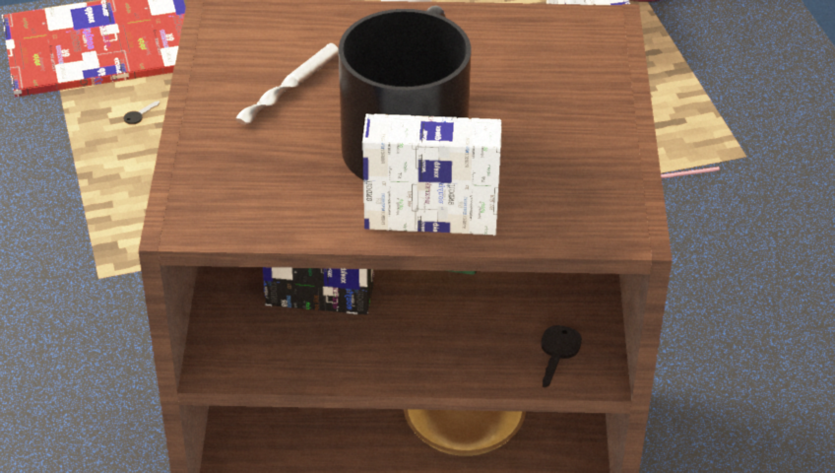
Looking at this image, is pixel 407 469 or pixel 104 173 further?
pixel 104 173

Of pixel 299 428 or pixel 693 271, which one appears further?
pixel 693 271

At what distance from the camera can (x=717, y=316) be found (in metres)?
1.577

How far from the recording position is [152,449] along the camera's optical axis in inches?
57.38

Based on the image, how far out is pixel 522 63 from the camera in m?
1.185

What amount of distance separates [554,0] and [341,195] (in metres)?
0.840

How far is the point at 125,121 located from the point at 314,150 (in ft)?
2.289

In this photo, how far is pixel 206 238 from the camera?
1055mm

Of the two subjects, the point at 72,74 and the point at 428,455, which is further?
the point at 72,74

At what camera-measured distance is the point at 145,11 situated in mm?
1895

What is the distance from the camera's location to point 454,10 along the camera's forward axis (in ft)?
4.033

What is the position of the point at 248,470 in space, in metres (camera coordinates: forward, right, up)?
(1.259, -0.125, -0.174)

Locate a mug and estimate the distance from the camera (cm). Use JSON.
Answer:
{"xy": [400, 62], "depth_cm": 111.8}

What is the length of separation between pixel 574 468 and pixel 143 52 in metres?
0.803

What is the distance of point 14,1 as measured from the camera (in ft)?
10.862

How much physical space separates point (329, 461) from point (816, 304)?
1.825 ft

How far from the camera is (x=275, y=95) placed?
1.147 m

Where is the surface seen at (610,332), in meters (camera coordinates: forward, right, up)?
(1.182, 0.135, -0.067)
